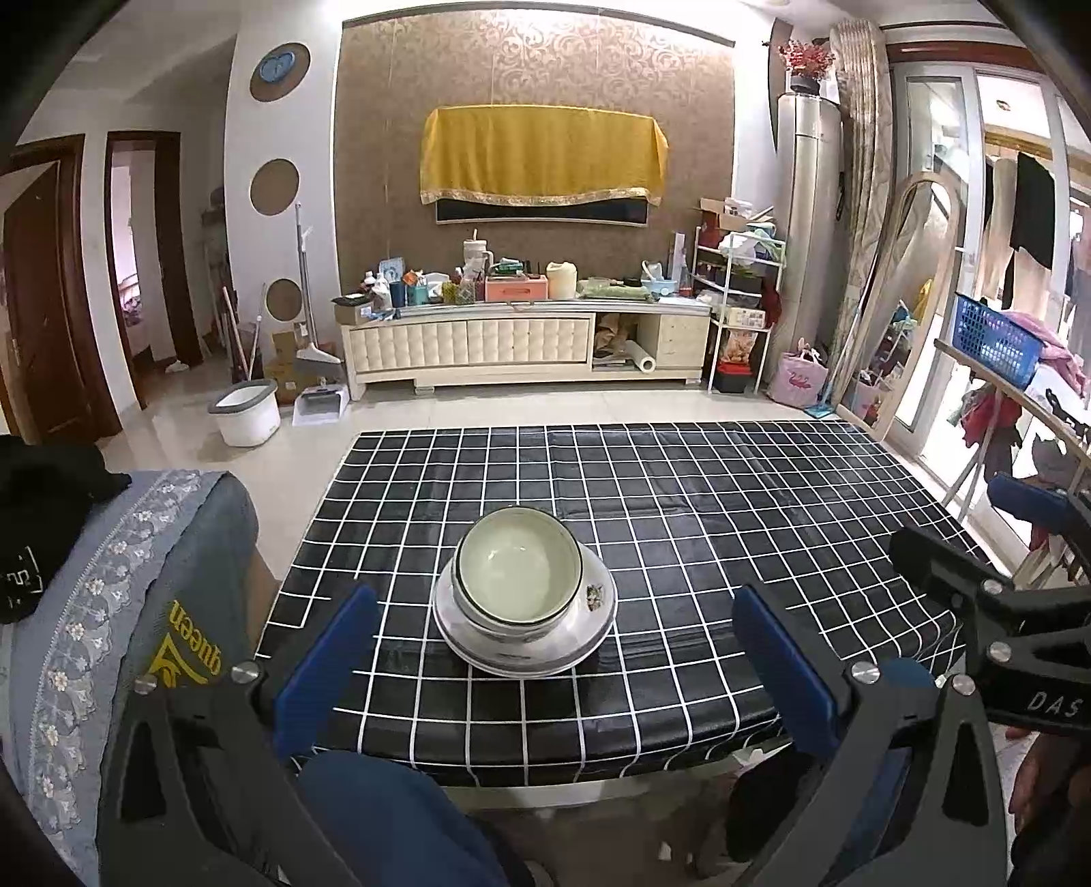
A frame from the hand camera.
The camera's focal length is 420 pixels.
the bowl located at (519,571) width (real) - 103 mm
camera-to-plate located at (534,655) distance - 331 mm
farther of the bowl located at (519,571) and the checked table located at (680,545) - the checked table
